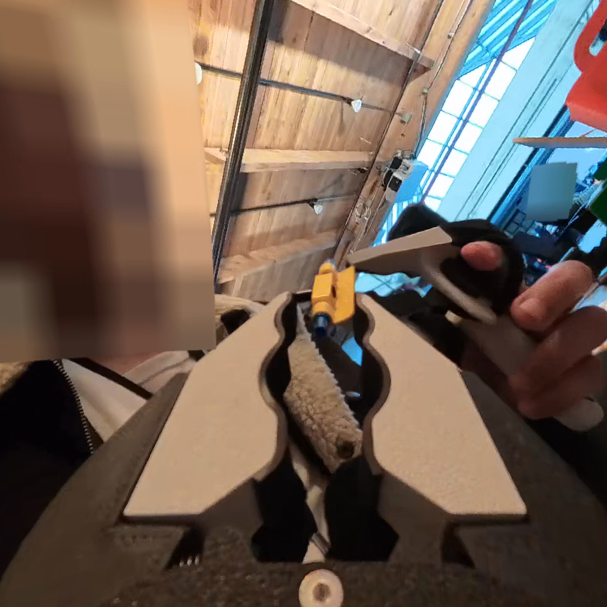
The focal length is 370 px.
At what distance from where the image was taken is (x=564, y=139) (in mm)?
814

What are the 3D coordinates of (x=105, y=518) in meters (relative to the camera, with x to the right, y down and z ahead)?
(-0.033, 0.036, 0.062)

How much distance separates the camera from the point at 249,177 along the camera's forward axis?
4.017 meters

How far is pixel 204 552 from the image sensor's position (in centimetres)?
6.1

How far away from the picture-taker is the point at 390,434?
0.074 m

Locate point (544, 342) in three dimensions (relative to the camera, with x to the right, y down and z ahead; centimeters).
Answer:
(12.9, 2.2, 18.9)

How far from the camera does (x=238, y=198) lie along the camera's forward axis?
4081 mm

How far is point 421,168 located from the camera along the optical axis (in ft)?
16.091

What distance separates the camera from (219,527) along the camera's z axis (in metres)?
0.061

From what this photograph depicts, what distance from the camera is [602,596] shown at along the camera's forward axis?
46 millimetres

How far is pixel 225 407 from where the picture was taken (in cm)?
8.4

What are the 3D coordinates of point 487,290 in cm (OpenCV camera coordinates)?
(9.9, -0.6, 19.5)

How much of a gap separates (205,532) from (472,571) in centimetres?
4.2

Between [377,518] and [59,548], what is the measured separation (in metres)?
0.199
